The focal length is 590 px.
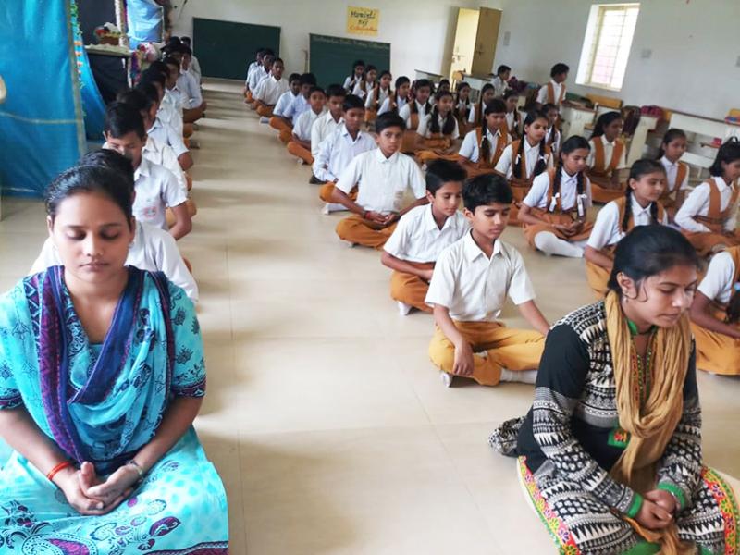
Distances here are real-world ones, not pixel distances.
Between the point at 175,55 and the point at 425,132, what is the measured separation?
3.31m

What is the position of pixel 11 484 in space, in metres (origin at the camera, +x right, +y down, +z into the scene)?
(-0.80, 0.46, 1.31)

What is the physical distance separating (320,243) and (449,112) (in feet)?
12.4

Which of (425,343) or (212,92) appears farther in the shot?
(212,92)

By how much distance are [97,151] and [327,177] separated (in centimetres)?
303

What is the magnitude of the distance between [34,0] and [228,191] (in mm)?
1792

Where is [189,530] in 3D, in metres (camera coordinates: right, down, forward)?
(-0.40, 0.56, 1.29)

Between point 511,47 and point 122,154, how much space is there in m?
11.3

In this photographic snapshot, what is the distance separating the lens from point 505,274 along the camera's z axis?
2.43m

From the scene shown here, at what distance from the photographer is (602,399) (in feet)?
5.05

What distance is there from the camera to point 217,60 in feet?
43.2

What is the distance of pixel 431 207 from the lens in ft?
9.73

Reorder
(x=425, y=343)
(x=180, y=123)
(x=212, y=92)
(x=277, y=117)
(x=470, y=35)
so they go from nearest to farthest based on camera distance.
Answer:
1. (x=425, y=343)
2. (x=180, y=123)
3. (x=277, y=117)
4. (x=212, y=92)
5. (x=470, y=35)

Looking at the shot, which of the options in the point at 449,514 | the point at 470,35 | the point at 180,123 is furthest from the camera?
the point at 470,35

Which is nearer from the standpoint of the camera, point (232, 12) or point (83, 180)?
point (83, 180)

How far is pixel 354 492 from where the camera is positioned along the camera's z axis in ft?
5.74

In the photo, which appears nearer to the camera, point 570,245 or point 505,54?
point 570,245

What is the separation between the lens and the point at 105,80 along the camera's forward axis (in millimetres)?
5629

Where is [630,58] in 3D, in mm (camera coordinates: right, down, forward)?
(3777, -3173, 8500)

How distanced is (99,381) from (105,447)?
0.66ft

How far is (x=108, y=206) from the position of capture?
4.09 feet

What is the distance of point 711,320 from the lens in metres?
2.55

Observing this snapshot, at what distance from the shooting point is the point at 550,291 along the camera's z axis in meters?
3.44
